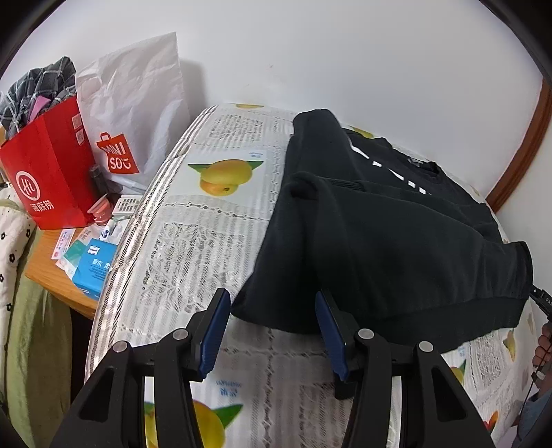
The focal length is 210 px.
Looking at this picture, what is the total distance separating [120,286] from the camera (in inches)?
5.42

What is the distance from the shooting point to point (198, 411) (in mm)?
99

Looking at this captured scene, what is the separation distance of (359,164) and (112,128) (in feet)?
1.33

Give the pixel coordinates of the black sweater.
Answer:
(380, 234)

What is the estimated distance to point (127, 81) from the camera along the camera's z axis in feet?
0.71

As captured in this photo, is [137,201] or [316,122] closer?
[316,122]

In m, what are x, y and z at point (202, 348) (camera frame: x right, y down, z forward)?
(-0.027, 0.041, 0.069)

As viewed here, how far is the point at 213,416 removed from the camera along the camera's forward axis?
0.10m

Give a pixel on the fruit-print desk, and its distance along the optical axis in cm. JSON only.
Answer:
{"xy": [193, 262], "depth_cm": 16.3}

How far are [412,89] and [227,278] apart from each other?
20.87 inches

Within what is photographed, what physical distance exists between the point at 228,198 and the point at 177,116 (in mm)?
271

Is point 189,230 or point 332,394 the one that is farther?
point 189,230

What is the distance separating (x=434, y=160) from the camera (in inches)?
17.94

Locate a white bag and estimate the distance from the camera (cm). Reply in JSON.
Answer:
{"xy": [138, 113], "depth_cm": 27.0}

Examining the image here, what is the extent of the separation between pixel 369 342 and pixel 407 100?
52.3 centimetres

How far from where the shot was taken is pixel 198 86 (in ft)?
1.14

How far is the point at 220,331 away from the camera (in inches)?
3.65

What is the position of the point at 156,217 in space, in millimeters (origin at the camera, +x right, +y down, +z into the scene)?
(-113, -20, 181)

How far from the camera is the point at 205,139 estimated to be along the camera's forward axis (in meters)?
0.27

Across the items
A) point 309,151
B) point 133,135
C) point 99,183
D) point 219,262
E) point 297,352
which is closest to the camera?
point 297,352
